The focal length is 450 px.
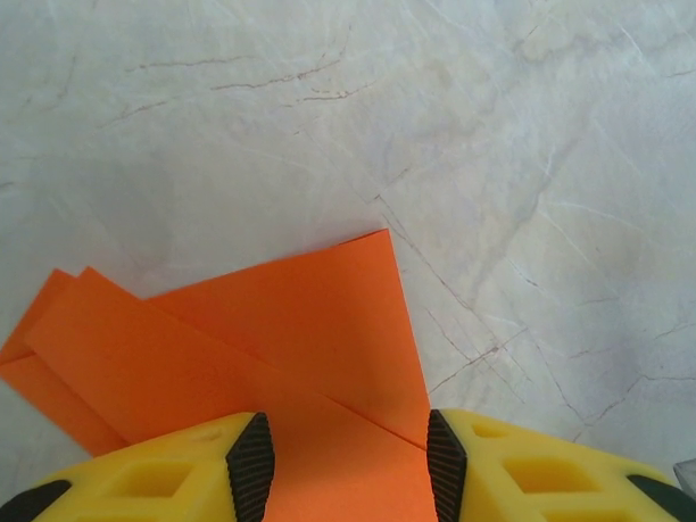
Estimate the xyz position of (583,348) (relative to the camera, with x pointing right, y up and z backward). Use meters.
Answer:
(0.079, -0.029, -0.149)

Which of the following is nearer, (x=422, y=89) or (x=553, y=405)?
(x=422, y=89)

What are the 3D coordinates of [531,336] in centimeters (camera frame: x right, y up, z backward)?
(5.6, -2.3, -13.5)

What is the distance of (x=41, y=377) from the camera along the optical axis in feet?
0.241

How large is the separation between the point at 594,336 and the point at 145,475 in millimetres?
142

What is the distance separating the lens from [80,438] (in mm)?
77

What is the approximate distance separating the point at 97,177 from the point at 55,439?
0.149 ft

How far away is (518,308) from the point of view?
5.17 inches

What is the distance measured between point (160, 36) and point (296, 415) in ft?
0.260

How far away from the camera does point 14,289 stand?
2.78 inches

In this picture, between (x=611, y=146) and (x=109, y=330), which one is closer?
(x=109, y=330)

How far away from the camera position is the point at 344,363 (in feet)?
0.334

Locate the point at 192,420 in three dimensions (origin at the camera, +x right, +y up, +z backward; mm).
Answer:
(-30, -31, -87)

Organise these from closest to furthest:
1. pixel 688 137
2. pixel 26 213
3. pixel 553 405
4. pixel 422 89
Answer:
1. pixel 26 213
2. pixel 422 89
3. pixel 553 405
4. pixel 688 137

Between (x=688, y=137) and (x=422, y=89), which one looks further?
(x=688, y=137)

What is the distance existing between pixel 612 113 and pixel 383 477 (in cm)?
13.4

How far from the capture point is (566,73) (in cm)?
13.5

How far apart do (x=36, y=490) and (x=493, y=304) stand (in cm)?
10.8

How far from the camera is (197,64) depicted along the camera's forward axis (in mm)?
82

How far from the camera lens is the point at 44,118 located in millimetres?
71

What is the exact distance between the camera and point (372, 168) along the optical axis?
0.338ft

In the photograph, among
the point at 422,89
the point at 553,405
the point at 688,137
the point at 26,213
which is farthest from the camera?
the point at 688,137

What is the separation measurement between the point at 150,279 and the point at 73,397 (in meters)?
0.024
